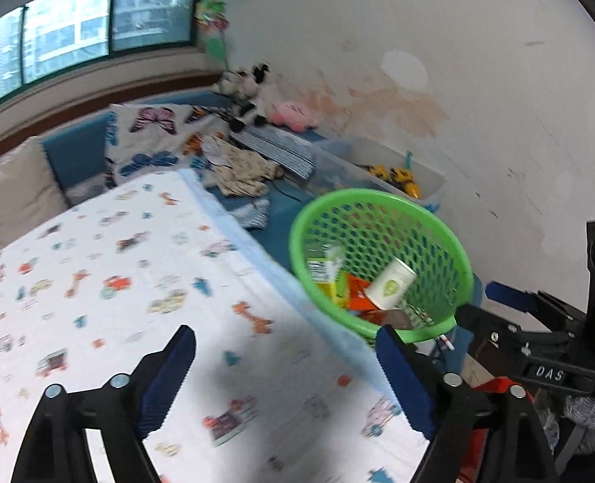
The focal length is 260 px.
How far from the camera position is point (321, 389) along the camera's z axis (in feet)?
0.718

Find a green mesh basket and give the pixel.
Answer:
(460,262)

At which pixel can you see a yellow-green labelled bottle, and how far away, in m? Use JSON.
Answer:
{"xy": [325, 268], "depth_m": 0.368}

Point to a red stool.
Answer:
(476, 451)

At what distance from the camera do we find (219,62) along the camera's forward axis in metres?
1.342

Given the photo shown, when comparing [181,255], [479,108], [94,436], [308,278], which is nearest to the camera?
[94,436]

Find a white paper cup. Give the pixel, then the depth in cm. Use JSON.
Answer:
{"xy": [389, 285], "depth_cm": 42.4}

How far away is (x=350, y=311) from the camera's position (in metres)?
0.441

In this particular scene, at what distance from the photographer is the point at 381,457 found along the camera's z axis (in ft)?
0.549

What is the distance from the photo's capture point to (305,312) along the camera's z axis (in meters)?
0.284

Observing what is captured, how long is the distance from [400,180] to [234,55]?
127.7 centimetres

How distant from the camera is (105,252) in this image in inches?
12.04

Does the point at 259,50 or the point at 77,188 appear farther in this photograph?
the point at 259,50

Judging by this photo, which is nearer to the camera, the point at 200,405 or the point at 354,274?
the point at 200,405

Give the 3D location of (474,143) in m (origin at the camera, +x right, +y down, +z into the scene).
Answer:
(0.601, -0.341, 0.687)

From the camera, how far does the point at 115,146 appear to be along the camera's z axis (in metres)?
0.833

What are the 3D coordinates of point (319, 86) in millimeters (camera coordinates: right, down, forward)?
(110, -714, 1043)

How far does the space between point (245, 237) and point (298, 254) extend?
0.301ft

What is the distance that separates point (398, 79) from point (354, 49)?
231 millimetres

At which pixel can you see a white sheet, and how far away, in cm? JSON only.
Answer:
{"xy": [116, 291], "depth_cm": 26.2}

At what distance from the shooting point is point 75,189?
804mm

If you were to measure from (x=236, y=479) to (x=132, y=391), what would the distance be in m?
0.171
